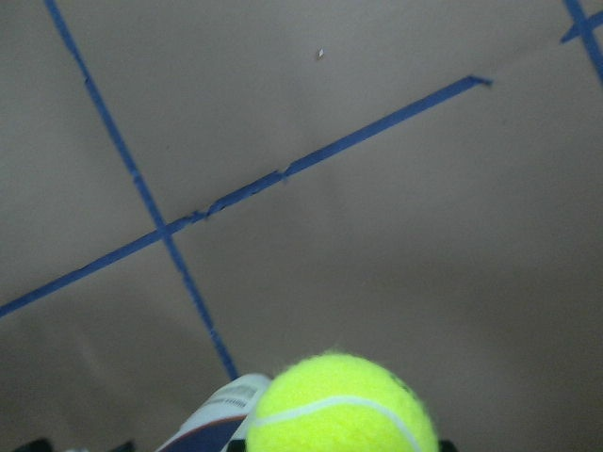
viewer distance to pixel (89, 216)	426 mm
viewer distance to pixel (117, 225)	422 mm
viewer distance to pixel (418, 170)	370 mm
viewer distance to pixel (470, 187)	364 mm
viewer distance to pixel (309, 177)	386 mm
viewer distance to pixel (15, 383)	461 mm
